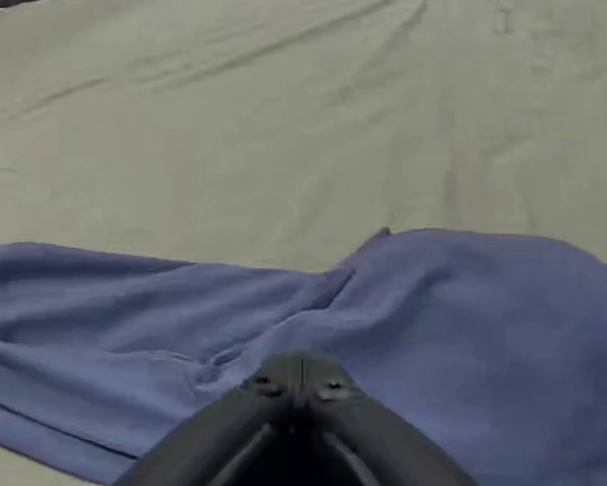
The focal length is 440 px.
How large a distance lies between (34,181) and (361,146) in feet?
1.018

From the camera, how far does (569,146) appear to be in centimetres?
35.1

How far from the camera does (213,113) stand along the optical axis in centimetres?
43.3

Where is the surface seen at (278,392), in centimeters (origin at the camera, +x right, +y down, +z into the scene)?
(-0.5, 3.2, 9.3)

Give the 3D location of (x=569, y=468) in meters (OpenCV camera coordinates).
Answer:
(0.115, 0.106, 0.162)

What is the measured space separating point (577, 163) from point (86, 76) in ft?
1.980

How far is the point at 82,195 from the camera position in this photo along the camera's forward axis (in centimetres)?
35.3

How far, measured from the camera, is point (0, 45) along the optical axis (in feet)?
2.404

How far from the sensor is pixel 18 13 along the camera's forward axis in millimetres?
938

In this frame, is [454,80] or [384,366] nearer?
[384,366]

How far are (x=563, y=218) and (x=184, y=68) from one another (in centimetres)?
46.5

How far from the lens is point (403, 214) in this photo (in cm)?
31.3

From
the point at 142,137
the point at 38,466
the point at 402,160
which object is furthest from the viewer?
the point at 142,137

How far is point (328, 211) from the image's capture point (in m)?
0.322

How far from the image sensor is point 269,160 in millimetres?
370

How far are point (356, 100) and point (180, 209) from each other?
21.4 centimetres

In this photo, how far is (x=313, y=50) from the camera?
0.533 meters

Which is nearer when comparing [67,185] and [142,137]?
[67,185]

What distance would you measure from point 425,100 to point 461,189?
14.2 centimetres

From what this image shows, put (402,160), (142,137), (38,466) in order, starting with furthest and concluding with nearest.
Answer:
(142,137), (402,160), (38,466)

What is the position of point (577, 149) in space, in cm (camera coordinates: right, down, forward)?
(24.8, -7.5, 34.5)

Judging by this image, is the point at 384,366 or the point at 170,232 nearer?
the point at 384,366
